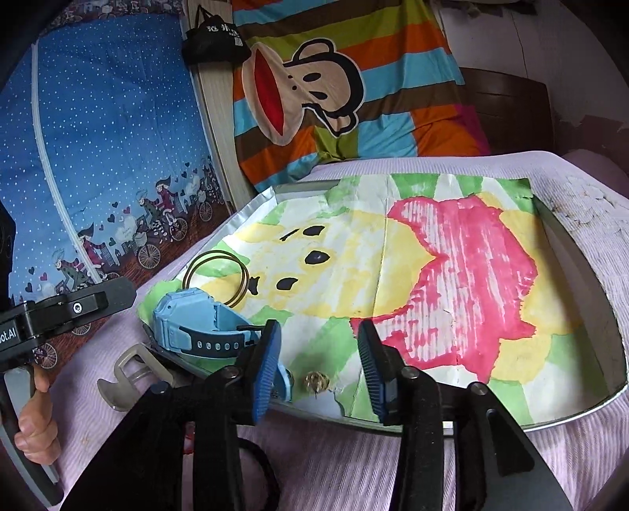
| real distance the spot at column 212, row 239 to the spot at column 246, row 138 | 1.171 m |
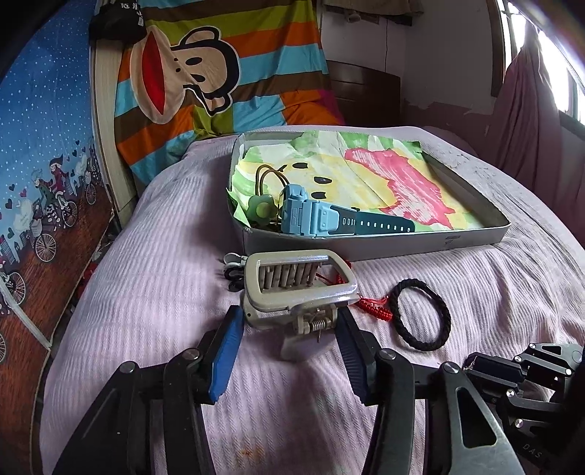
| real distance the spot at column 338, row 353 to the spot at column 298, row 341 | 0.026 m |
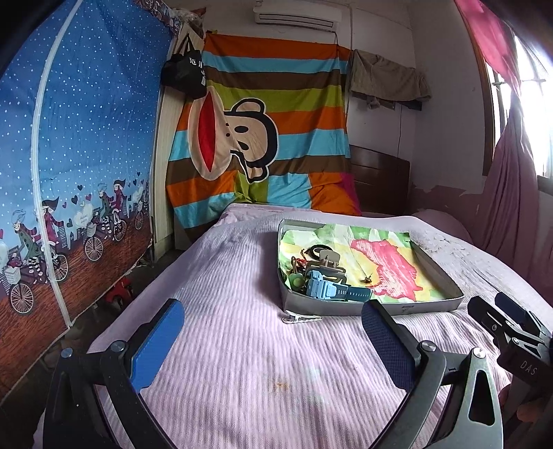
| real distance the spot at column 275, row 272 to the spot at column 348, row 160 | 1.502 m |
